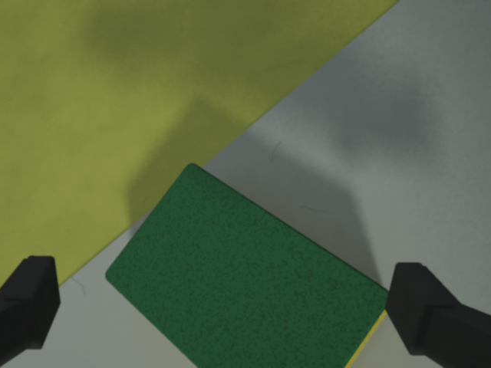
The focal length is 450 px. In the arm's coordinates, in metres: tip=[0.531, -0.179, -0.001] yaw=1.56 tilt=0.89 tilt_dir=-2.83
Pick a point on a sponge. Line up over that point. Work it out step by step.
Sponge: pixel (243, 283)
Spot straight below the gripper: (254, 300)
Offset right in the image ≈ -0.005 m
Offset up in the image ≈ 0.007 m
Image right, in the arm's axes = (cos(yaw), sin(yaw)) = (cos(1.56), sin(1.56)) = (0.011, 1.000)
Image up, in the arm's axes = (-sin(yaw), cos(yaw)) = (-1.000, 0.011)
Move = offset right * image right + offset up * image up = -0.005 * (0.011, 1.000) + 0.007 * (-1.000, 0.011) = (-0.007, -0.005) m
New position = tip + move = (0.531, -0.179) + (-0.007, -0.005) = (0.524, -0.184) m
Distance to move = sqrt((-0.007)^2 + (-0.005)^2) = 0.009 m
Lined up to begin with (within 0.02 m)? 0.009 < 0.02, so yes
